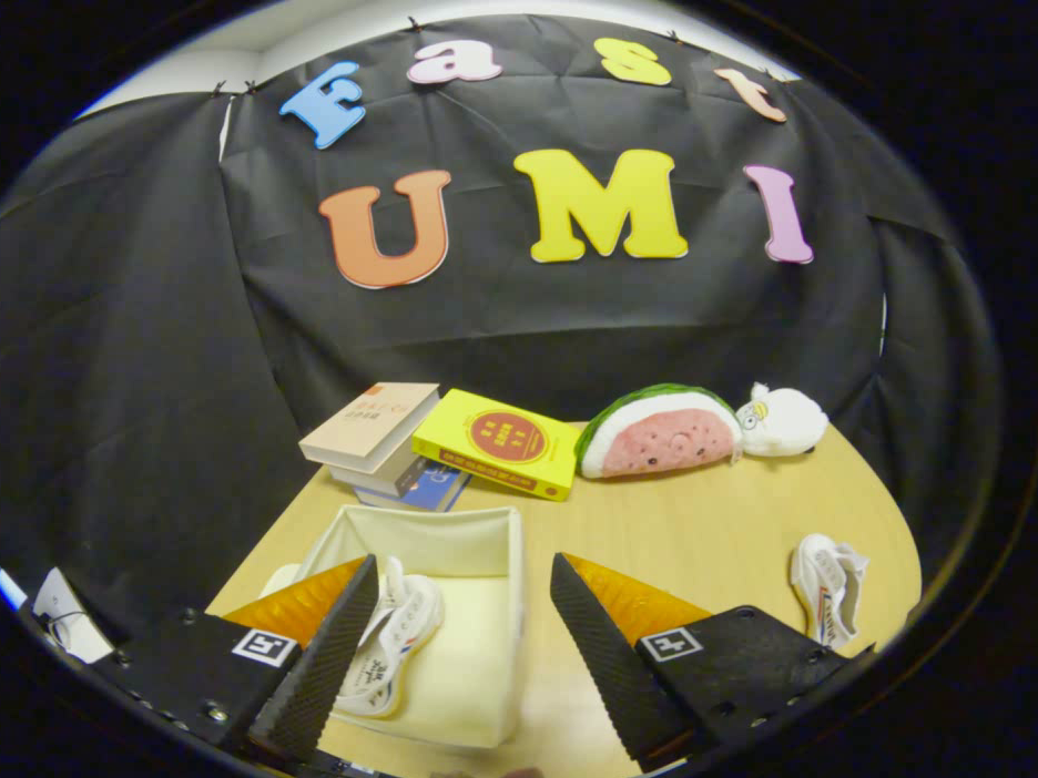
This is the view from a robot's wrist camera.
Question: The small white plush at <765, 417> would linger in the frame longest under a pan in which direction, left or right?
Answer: right

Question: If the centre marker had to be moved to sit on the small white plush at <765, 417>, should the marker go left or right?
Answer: right

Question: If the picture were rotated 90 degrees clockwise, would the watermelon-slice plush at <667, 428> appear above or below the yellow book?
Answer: below

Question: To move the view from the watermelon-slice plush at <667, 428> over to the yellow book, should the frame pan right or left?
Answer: left

